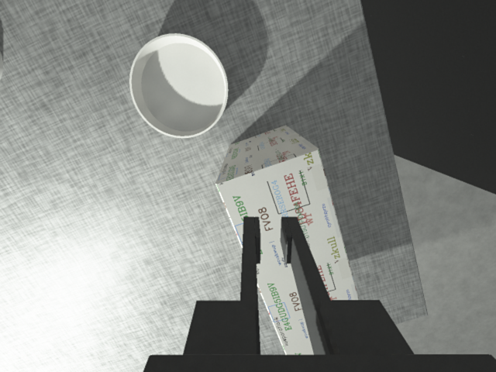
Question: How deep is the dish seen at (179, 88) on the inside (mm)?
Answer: 21

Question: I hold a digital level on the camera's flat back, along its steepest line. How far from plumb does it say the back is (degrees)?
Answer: 72

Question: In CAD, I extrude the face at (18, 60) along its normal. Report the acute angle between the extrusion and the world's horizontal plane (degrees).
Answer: 90

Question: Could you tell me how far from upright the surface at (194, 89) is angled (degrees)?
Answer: 90

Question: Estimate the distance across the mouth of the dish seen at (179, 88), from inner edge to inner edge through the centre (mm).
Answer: 108

